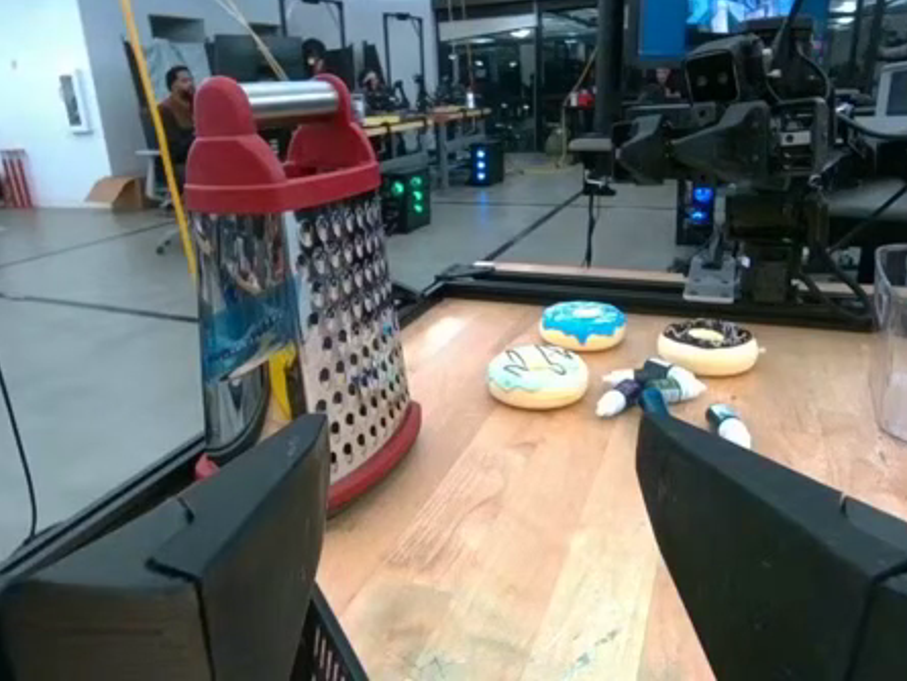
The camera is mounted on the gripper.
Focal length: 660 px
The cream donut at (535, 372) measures 80 millimeters across.
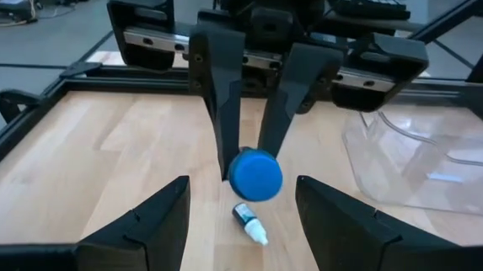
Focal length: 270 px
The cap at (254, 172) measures 19 millimeters across.
